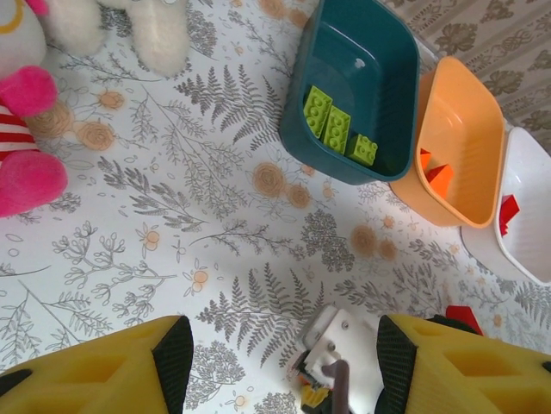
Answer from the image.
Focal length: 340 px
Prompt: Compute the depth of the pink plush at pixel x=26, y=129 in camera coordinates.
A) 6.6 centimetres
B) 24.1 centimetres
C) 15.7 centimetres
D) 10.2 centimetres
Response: B

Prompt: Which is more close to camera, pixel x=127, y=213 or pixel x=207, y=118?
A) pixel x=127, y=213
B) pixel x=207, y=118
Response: A

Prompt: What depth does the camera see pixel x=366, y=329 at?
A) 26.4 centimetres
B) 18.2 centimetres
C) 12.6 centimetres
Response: A

